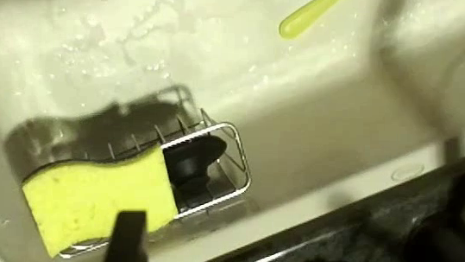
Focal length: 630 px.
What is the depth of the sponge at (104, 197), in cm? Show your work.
Actual size ≈ 11.3 cm
Opposite edges: (33, 215), (169, 181)
Size in pixels = √((169 - 33)² + (215 - 181)²) = 140 px
Distance = focal length × actual size / size in pixels = 630 × 11.3 / 140 = 50.9 cm
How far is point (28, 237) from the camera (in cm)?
55.3
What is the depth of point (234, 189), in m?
0.575
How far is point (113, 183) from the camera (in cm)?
51.6
